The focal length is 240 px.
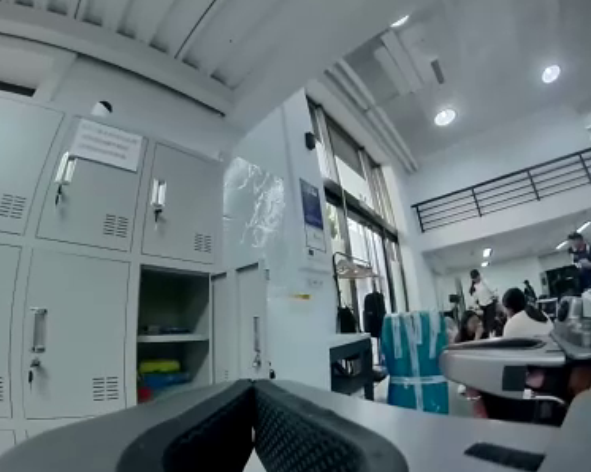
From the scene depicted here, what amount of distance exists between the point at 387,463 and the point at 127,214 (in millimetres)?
736

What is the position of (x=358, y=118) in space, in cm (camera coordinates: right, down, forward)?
(132.4, -238.4, 472.2)

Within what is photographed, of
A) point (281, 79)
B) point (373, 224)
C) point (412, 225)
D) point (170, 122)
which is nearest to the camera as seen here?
point (170, 122)

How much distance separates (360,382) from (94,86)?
2415mm

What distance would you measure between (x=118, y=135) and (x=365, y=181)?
4930 millimetres

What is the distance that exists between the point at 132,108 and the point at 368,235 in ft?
12.249

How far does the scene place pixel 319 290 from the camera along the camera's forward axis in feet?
6.563

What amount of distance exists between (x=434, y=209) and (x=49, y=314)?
726.6 centimetres

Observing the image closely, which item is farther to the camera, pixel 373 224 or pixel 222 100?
pixel 373 224

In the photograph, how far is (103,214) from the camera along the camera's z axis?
518mm

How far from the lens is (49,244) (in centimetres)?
38.9

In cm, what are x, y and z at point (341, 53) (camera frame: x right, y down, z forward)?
(30.4, -107.3, 126.9)

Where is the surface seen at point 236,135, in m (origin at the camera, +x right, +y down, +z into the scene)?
(-0.421, -0.773, 1.728)

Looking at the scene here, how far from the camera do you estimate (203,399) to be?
0.074 m

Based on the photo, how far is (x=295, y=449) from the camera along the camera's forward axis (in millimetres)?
68

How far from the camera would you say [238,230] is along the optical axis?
37.26 inches

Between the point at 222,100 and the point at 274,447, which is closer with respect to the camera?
the point at 274,447

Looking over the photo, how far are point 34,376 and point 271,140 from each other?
2.183 m

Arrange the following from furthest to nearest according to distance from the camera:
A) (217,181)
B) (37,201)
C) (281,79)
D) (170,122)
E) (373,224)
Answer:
1. (373,224)
2. (281,79)
3. (170,122)
4. (217,181)
5. (37,201)

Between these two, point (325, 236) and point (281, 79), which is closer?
point (281, 79)

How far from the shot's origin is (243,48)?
1.364 meters

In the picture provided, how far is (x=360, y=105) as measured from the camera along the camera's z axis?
15.209 feet

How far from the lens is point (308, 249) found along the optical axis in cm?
203.4
